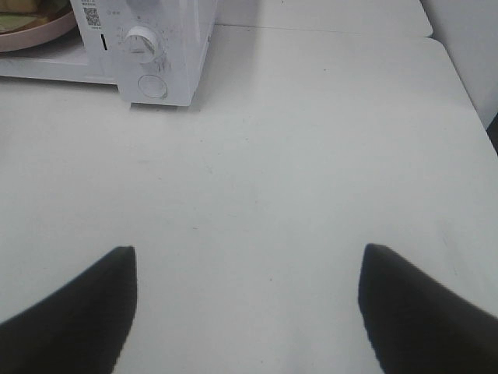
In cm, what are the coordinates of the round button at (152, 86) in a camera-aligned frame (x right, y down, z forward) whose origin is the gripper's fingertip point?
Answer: (-12.2, -14.0, 37.7)
